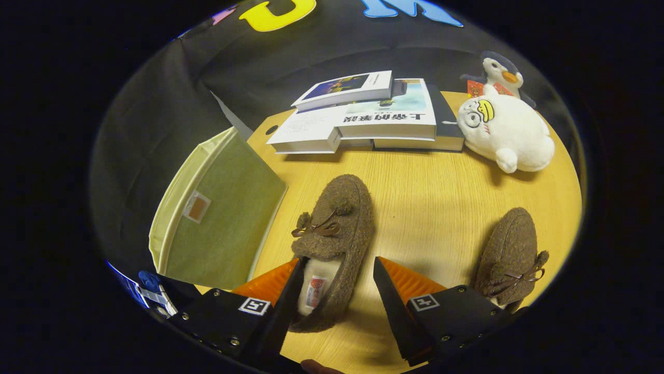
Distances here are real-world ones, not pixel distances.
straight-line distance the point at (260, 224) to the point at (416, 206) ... 26 centimeters.
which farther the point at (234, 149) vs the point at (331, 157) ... The point at (331, 157).
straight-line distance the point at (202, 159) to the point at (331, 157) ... 31 centimeters.
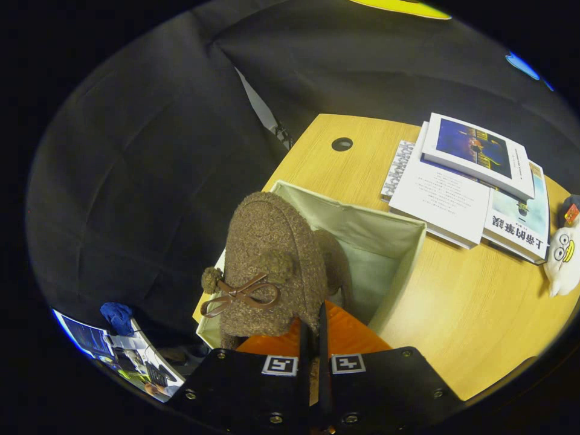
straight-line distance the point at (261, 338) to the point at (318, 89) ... 72 centimeters.
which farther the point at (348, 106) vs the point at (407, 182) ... The point at (348, 106).
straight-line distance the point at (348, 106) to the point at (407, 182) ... 42 centimeters.
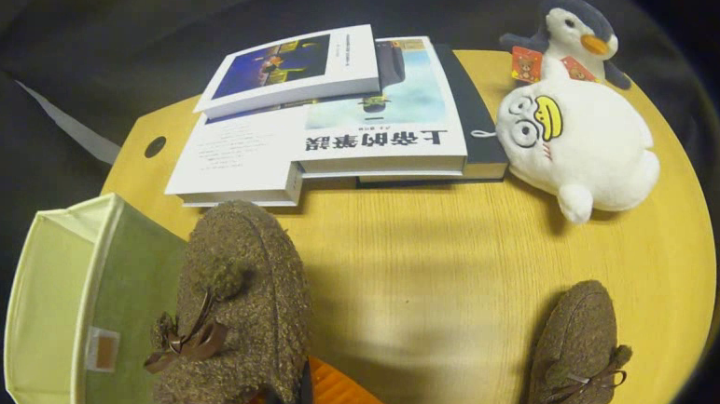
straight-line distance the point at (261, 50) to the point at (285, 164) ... 26 centimeters.
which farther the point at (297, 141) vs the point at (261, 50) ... The point at (261, 50).
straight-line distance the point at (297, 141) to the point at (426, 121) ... 13 centimeters.
